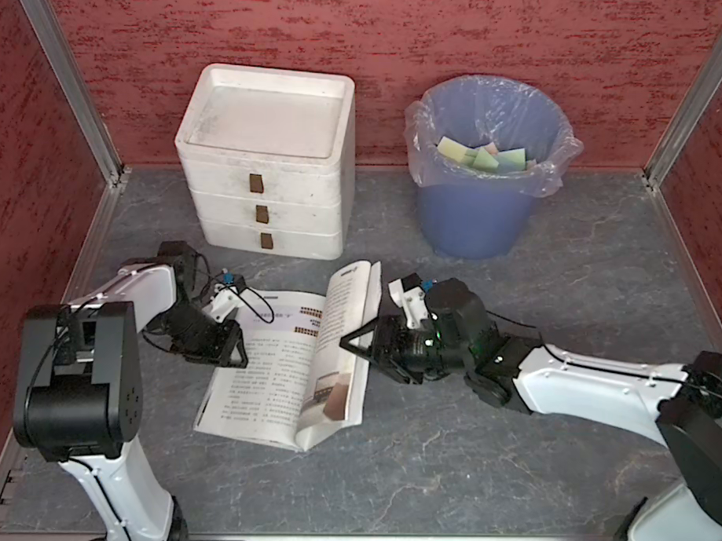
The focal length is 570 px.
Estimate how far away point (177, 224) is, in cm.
113.5
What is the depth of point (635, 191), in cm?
120.5
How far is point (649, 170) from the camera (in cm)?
125.7
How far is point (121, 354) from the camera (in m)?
0.507
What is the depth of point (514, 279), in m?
1.069
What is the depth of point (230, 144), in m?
0.934
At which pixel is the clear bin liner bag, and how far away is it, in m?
(464, 111), 1.006 m
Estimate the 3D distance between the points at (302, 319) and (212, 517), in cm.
32.2
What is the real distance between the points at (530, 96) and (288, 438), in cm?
68.3
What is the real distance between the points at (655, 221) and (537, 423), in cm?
53.9
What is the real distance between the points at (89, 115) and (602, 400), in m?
1.039
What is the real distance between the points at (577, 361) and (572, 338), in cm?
42.3
